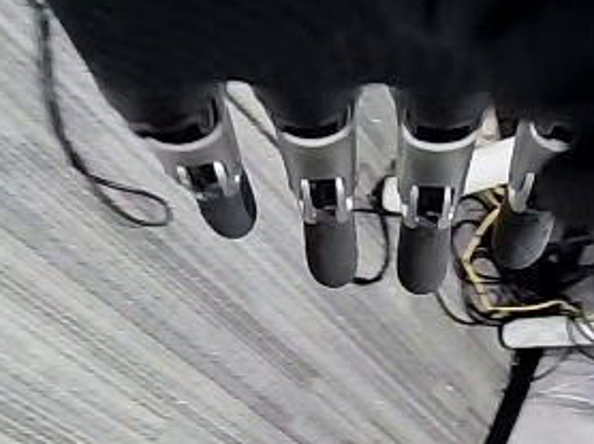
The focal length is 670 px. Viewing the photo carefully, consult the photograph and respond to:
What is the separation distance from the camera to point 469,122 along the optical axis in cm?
13.6

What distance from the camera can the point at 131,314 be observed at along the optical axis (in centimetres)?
76.6

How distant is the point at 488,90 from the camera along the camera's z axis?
71 millimetres

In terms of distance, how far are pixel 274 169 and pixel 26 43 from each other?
0.975ft

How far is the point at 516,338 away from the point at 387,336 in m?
0.255

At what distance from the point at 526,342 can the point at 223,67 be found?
109.6cm

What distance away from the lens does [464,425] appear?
110.2 cm

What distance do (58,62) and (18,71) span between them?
0.041 m

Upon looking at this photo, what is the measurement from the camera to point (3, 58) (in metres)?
0.731

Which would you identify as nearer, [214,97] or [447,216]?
[214,97]

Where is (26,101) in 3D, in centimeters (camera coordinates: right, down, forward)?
(-25.6, -10.8, 73.8)

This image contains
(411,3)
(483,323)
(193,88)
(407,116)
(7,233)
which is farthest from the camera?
(483,323)

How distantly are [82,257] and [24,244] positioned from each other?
0.180 ft

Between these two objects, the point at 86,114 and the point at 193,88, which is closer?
the point at 193,88

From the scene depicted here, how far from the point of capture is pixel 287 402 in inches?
34.53

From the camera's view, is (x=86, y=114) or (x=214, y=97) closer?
(x=214, y=97)

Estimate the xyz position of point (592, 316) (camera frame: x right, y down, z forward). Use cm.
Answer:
(46.3, 14.3, 99.0)

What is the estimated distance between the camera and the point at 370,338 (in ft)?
3.230

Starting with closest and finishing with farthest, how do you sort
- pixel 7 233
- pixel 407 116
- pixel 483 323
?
1. pixel 407 116
2. pixel 7 233
3. pixel 483 323

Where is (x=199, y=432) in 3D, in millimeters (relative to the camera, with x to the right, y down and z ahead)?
(-119, 253, 796)

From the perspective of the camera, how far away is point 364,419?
3.144 feet

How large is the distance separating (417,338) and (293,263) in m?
0.271

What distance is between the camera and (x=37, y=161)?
73.4 centimetres
